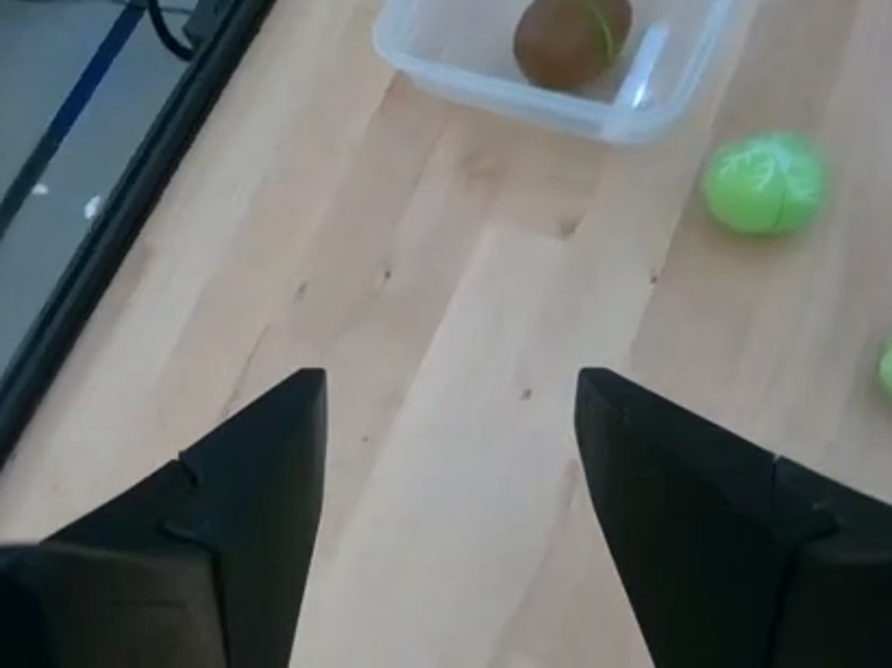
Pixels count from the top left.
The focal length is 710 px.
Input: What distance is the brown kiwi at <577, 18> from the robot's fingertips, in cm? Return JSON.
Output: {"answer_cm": 30.6}
